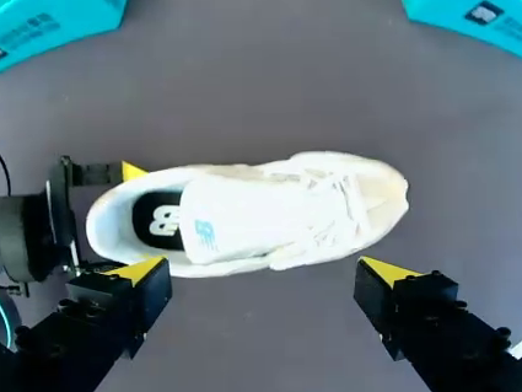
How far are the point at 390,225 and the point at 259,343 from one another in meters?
0.211

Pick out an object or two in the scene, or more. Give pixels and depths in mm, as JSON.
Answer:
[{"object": "insole", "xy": [161, 221], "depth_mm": 236}, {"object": "tongue", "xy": [210, 230], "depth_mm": 185}]

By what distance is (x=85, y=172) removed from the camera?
204 mm

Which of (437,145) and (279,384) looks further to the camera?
(279,384)

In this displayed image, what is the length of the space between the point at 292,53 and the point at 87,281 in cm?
29.0

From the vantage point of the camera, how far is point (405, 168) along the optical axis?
27.1 cm

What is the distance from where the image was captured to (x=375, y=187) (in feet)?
0.672

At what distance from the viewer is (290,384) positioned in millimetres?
293

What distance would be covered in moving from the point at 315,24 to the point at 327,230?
244mm

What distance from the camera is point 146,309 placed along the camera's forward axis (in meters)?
0.086

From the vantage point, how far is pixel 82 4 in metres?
0.193

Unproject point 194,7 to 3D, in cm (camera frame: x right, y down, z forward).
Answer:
(-8.8, -24.1, 26.1)

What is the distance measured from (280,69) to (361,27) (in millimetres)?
127

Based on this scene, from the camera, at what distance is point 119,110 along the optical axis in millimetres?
271

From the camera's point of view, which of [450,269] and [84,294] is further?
[450,269]

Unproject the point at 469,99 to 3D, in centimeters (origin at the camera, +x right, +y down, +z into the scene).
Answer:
(30.1, -12.9, 26.2)

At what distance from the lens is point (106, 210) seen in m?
0.186
